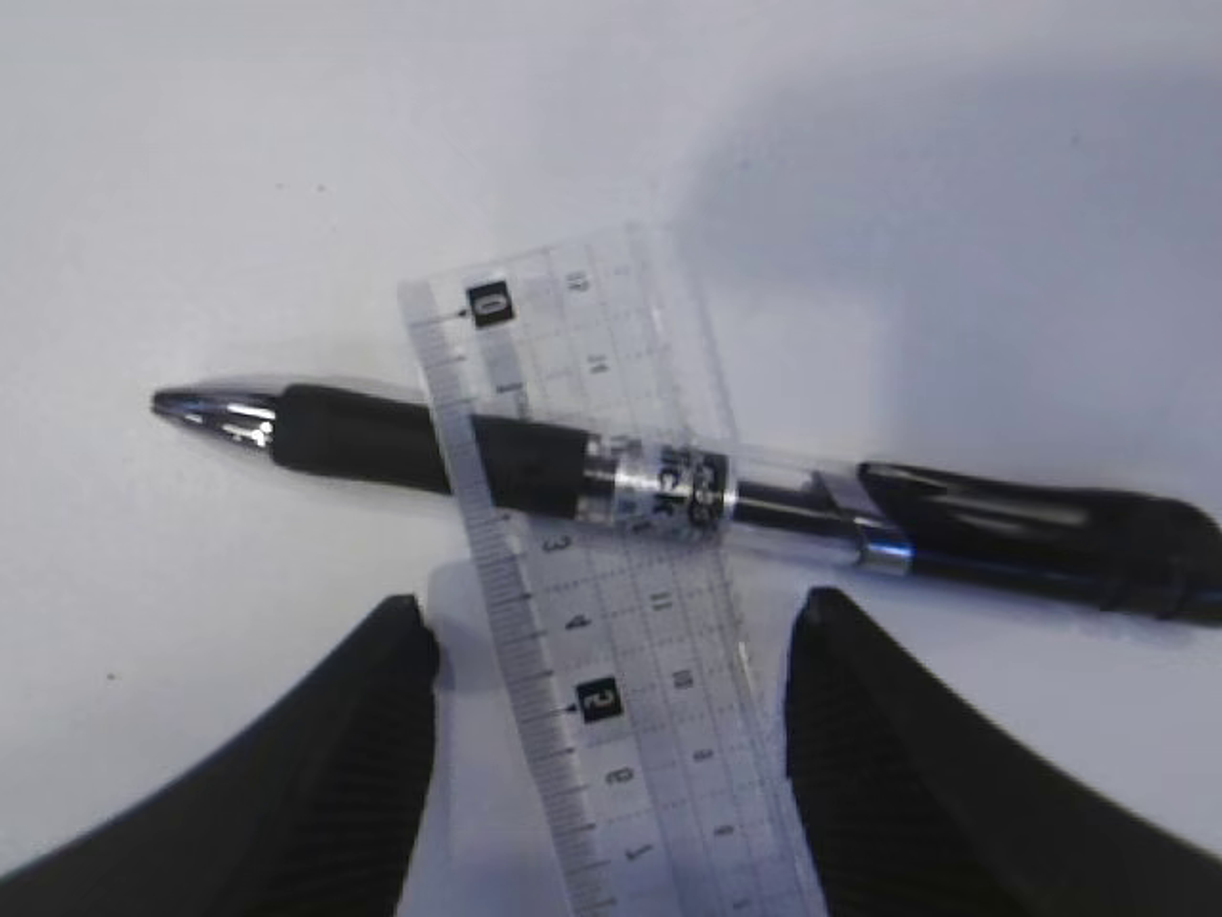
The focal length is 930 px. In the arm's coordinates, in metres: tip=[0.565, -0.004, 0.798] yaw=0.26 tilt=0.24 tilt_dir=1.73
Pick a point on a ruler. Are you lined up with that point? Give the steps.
Ruler: at (621, 650)
Going straight down, the gripper lands at: (605, 609)
Gap right in the image ≈ 0.003 m
Gap up in the image ≈ -0.006 m
Image right, in the arm's axes = (cos(yaw), sin(yaw)) = (cos(0.26), sin(0.26)) = (0.966, 0.257)
Image up, in the arm's axes = (-sin(yaw), cos(yaw)) = (-0.257, 0.966)
Move = gap right × image right + gap up × image up = 0.003 × (0.966, 0.257) + (-0.006) × (-0.257, 0.966) = (0.004, -0.005) m
Target = tip + move = (0.565, -0.004) + (0.004, -0.005) = (0.569, -0.009) m
Distance to move = √(0.004² + (-0.005)²) = 0.006 m
Lined up (within 0.02 m)? 0.006 < 0.02, so yes
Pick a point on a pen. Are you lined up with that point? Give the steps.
Pen: at (1093, 545)
Going straight down, the gripper lands at: (605, 609)
Gap right in the image ≈ 0.062 m
Gap up in the image ≈ 0.010 m
Image right, in the arm's axes = (cos(yaw), sin(yaw)) = (cos(0.26), sin(0.26)) = (0.966, 0.257)
Image up, in the arm's axes = (-sin(yaw), cos(yaw)) = (-0.257, 0.966)
Move = gap right × image right + gap up × image up = 0.062 × (0.966, 0.257) + 0.010 × (-0.257, 0.966) = (0.057, 0.026) m
Target = tip + move = (0.565, -0.004) + (0.057, 0.026) = (0.622, 0.022) m
Distance to move = √(0.057² + 0.026²) = 0.063 m
Lined up (within 0.02 m)? 0.063 ≥ 0.02, so no
